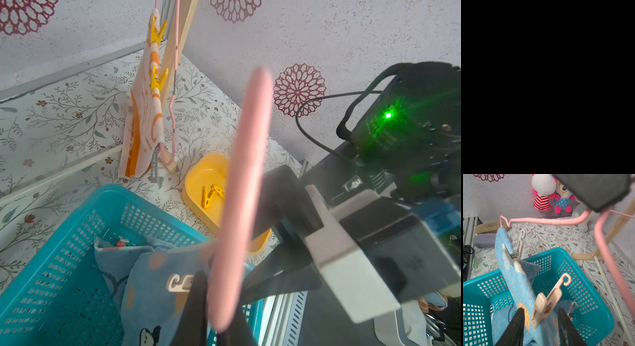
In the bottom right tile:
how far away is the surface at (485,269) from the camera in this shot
~39.3 cm
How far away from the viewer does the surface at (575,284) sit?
~34.6 cm
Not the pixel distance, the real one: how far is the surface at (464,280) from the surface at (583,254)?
~51.5 cm
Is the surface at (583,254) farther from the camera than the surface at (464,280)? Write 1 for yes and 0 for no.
1
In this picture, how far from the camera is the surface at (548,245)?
~51.0 cm
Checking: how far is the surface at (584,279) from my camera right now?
~31.4 cm
